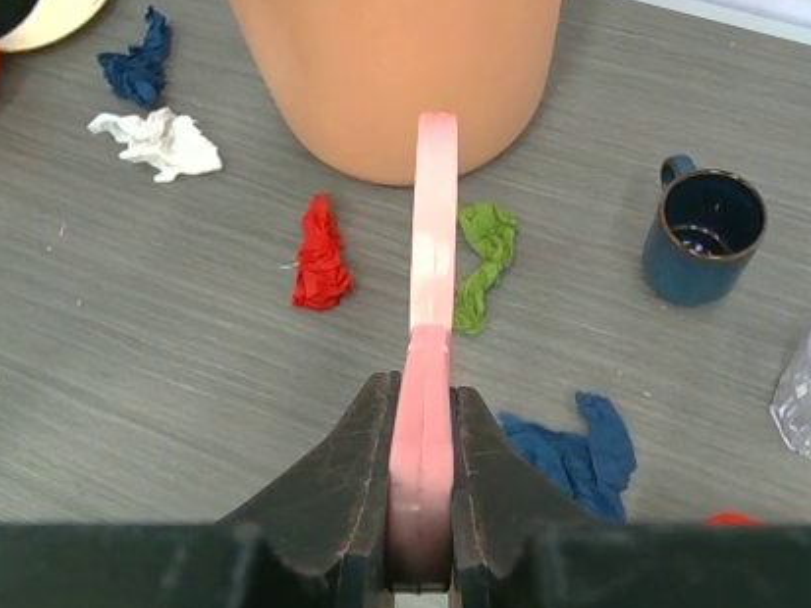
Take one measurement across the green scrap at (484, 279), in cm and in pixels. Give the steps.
Physical span ≈ 9.1 cm
Edges: (483, 329), (488, 203)
Apparent span = √((488 - 483)² + (329 - 203)²) = 126 px
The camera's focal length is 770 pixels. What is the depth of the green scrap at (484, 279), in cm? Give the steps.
Distance = focal length · physical span / apparent span = 770 · 9.1 / 126 = 55.6 cm
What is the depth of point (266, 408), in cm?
50.3
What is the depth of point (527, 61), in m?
0.49
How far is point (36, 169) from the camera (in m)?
0.60
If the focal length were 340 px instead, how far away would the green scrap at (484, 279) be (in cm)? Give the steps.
Distance = focal length · physical span / apparent span = 340 · 9.1 / 126 = 24.6 cm
